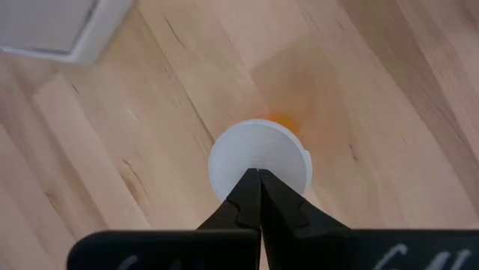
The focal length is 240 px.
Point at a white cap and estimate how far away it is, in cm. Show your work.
Location: (258, 145)
Endpoints: (208, 161), (308, 154)
Size in pixels = √((308 − 208)² + (161 − 154)²) = 100 px
Physical size ≈ 4.6 cm
Distance from the camera = focal length × physical size / size in pixels = 240 × 4.6 / 100 = 11.0 cm
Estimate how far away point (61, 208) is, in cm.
20.6
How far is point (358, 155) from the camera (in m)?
0.148
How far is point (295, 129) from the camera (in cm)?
15.1
